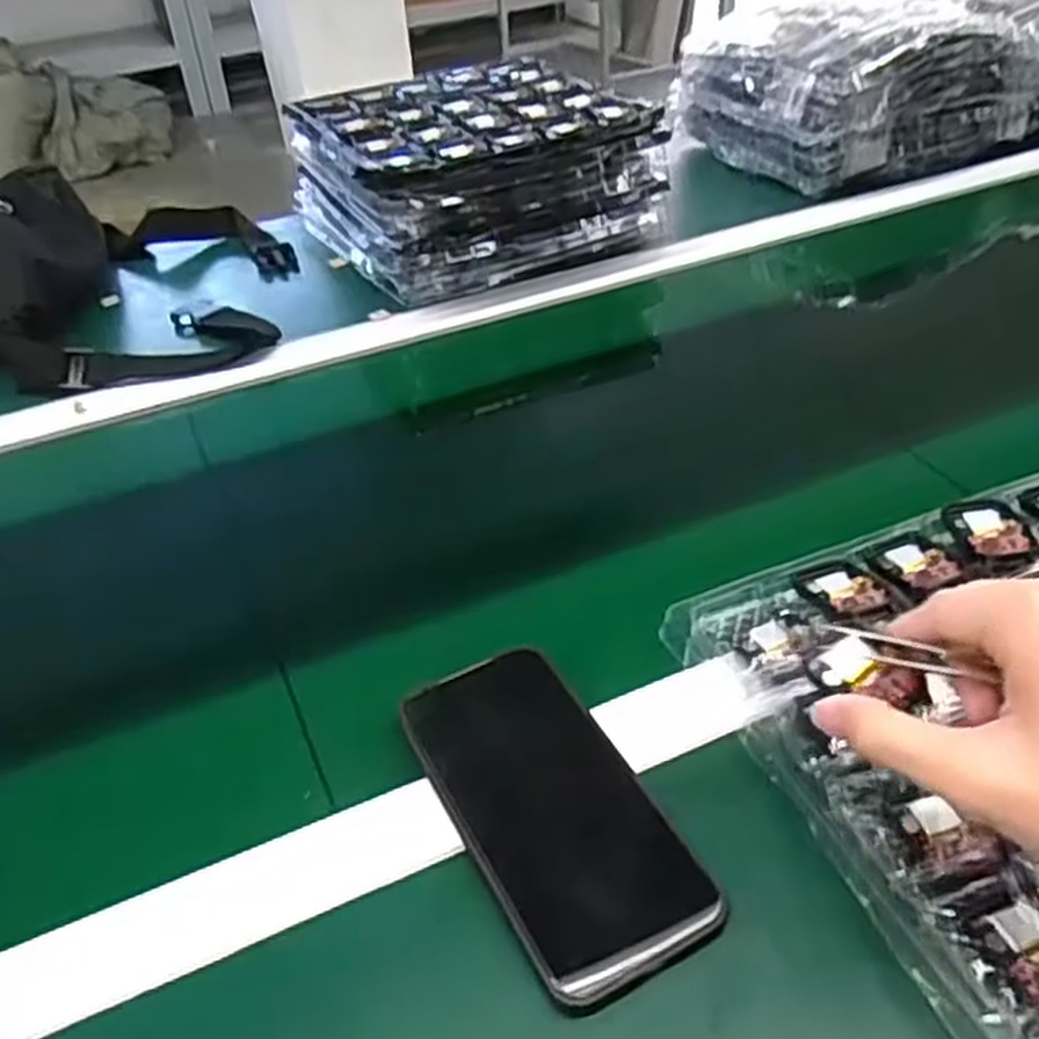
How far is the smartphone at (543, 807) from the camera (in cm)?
40.6
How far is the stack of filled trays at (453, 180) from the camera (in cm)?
90.4
